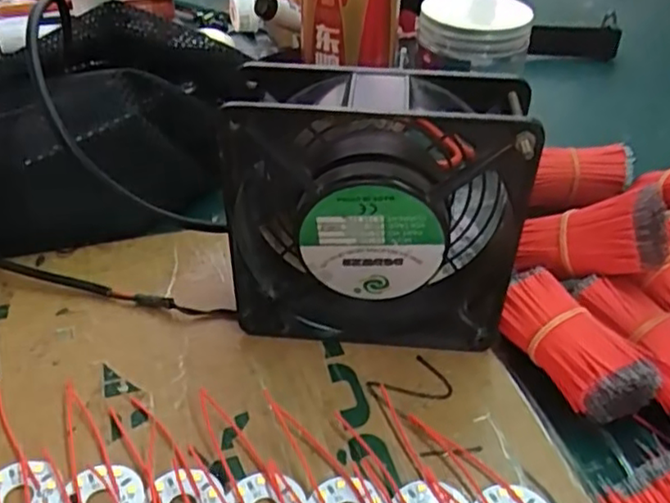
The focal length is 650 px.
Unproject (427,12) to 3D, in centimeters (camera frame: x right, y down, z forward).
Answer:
(7.0, -18.2, 49.6)

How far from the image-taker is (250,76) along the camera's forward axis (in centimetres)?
26.8

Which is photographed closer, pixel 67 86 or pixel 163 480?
pixel 163 480

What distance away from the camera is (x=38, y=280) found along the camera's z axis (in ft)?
1.087

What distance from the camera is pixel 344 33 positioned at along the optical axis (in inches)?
14.48

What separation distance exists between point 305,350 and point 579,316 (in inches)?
4.87

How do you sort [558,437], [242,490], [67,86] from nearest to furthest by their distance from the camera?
[242,490], [558,437], [67,86]

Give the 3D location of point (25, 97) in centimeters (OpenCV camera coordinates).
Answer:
(-16.6, -8.2, 34.9)

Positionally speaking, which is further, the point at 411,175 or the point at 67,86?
the point at 67,86

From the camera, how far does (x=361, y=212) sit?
259 millimetres

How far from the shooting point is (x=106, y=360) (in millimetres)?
297

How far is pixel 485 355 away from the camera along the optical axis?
0.992 feet

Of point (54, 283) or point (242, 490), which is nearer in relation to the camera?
point (242, 490)

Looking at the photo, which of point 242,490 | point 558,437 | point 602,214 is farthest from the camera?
point 602,214

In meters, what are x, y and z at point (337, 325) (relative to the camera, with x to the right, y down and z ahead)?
(0.001, 0.035, 0.306)

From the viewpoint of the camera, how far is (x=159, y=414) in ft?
0.901

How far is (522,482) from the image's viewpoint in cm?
25.2

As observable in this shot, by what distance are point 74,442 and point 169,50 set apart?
26.6cm

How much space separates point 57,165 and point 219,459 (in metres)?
0.180

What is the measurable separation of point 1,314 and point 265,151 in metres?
0.167

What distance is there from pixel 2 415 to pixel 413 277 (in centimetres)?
18.3

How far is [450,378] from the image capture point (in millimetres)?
292
